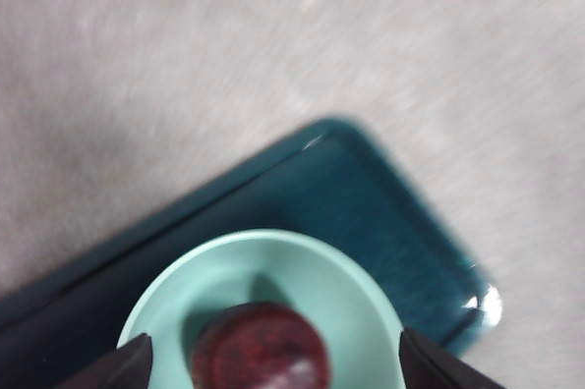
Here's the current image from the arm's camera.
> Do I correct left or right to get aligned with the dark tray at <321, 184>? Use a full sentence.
With the gripper as reference, the dark tray at <321, 184> sits to the right.
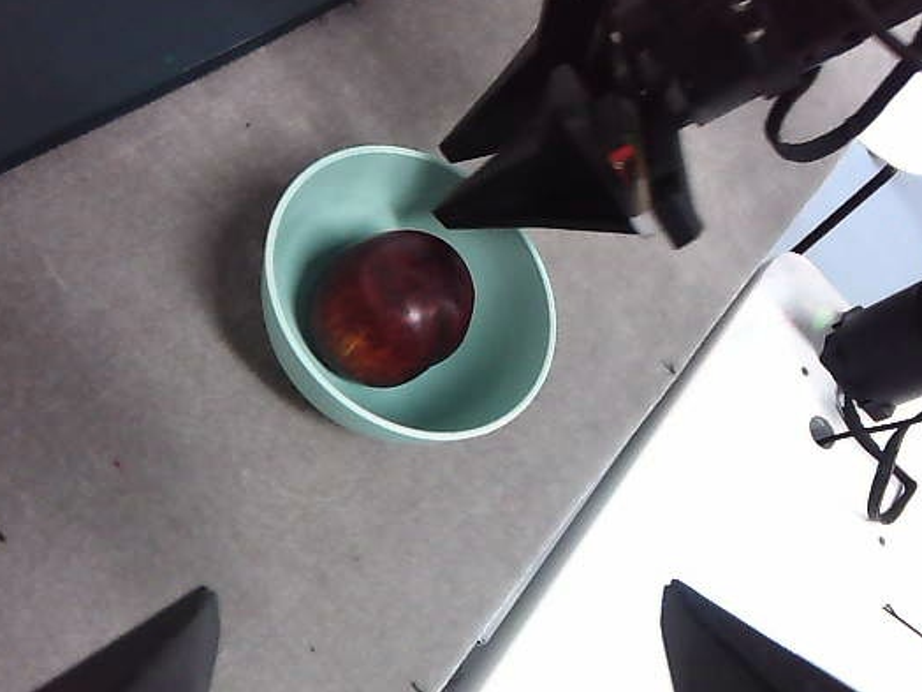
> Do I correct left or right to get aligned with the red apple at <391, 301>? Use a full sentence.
With the gripper as reference, the red apple at <391, 301> sits to the left.
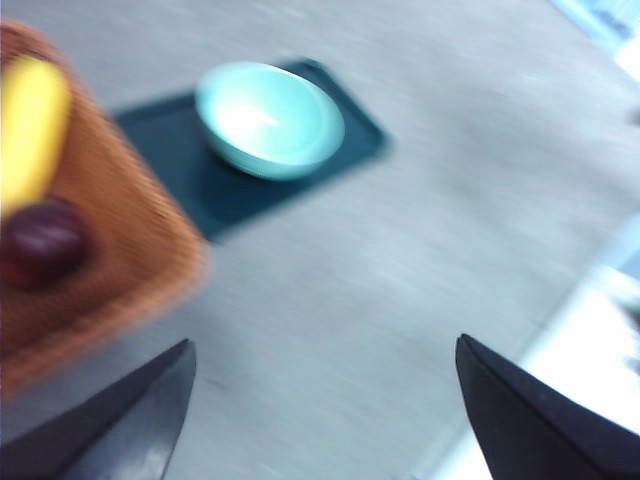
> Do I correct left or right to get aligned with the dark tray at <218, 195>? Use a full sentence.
With the gripper as reference, the dark tray at <218, 195> sits to the left.
